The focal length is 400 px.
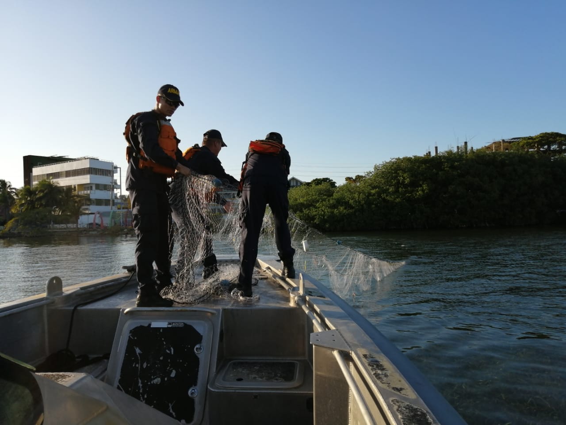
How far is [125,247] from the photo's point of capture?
2945cm

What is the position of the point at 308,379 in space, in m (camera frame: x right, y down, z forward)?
(0.16, 1.04, 2.50)

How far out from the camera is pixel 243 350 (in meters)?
2.91

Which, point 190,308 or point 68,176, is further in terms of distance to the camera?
point 68,176

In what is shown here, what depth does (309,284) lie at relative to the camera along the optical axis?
12.2ft

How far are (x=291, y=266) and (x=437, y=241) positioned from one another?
2288 cm

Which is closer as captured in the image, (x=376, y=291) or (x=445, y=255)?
(x=376, y=291)

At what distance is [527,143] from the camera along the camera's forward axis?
63.0 metres

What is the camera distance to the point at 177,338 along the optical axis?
2.54 metres

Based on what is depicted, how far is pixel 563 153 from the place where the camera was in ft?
175

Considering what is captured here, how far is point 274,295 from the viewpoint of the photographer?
3.64 meters

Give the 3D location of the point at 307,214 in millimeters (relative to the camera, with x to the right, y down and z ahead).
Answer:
(2574, 205, 41188)

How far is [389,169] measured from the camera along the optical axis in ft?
141

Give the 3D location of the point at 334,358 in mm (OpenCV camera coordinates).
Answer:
(225, 633, 1730)

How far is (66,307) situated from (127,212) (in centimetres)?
5444

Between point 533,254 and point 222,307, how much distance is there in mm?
16967

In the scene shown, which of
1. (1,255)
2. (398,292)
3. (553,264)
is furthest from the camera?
(1,255)

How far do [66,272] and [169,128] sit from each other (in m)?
15.5

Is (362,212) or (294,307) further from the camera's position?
(362,212)

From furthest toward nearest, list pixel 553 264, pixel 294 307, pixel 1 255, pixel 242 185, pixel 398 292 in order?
pixel 1 255 > pixel 553 264 > pixel 398 292 > pixel 242 185 > pixel 294 307

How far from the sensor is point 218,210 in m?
4.57

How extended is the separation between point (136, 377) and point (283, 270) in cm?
212

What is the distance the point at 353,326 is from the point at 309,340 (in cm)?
74
